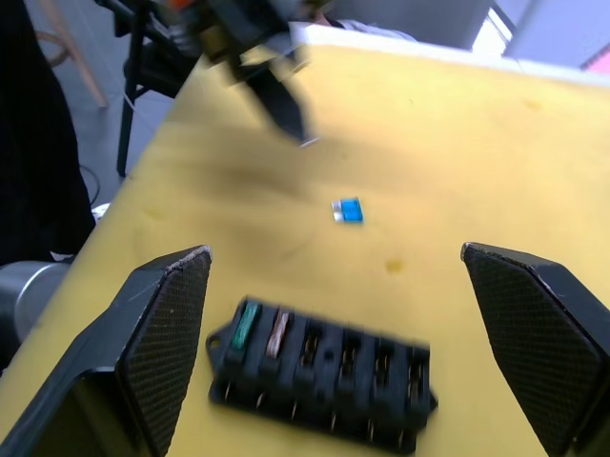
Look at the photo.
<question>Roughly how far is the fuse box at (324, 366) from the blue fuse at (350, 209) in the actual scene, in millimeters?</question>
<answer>Somewhere around 123 millimeters.</answer>
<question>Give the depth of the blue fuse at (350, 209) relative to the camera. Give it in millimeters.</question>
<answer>I'd say 253 millimeters.</answer>
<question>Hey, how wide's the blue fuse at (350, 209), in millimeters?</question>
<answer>19 millimeters wide.</answer>
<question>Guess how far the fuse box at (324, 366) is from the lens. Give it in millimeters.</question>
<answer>It's roughly 154 millimeters from the lens.</answer>
